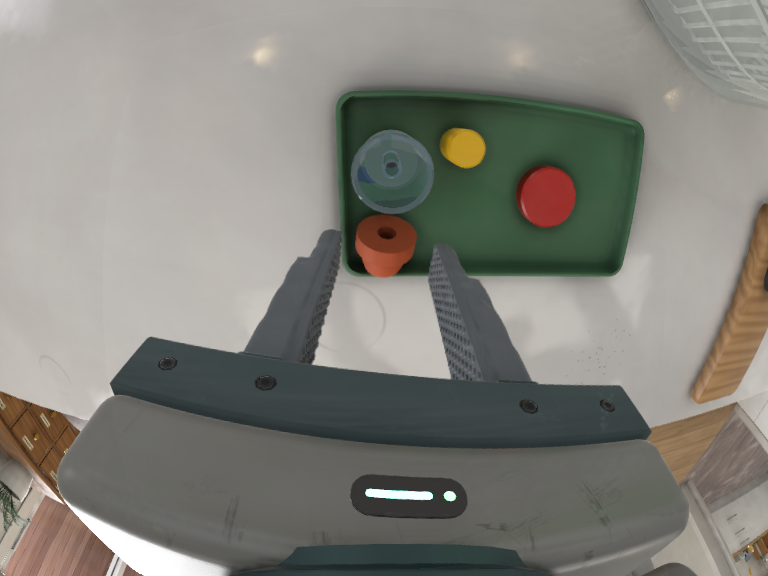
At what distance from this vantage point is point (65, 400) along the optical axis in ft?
1.218

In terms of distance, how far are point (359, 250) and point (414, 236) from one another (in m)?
0.038

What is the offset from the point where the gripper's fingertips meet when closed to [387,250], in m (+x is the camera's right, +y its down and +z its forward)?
(0.001, -0.005, 0.016)

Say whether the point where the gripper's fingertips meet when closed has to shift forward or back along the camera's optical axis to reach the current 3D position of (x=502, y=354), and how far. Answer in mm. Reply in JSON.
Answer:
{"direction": "back", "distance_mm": 97}

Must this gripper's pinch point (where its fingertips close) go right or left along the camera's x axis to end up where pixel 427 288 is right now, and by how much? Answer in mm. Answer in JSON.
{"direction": "right", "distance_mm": 33}

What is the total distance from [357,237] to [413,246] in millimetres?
37

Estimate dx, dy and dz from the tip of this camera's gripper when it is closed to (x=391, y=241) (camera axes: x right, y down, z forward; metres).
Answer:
(0.004, -0.011, 0.022)

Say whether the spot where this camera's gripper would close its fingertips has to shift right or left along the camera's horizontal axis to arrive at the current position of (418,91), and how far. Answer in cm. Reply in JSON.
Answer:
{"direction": "right", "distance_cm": 2.1}

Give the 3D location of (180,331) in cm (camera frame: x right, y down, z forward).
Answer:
(-19.6, 4.2, 30.6)

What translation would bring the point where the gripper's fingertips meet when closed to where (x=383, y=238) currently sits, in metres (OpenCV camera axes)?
(-0.002, -0.015, 0.038)

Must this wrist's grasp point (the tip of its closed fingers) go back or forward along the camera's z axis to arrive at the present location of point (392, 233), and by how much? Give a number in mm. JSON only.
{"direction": "forward", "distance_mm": 32}

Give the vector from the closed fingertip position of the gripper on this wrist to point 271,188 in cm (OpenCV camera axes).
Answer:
(-8.4, -5.4, 4.0)

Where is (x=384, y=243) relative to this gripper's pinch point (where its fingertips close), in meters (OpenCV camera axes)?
(-0.001, -0.010, 0.020)

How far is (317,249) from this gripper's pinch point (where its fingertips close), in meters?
0.050

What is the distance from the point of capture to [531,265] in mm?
266

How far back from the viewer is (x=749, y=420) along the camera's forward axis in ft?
5.115

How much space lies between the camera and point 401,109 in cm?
21.8

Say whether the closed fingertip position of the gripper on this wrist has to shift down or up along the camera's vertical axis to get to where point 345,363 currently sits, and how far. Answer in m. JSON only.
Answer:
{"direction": "down", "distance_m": 0.087}

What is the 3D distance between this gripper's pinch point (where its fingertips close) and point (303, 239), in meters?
0.087

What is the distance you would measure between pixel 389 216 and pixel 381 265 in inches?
1.57
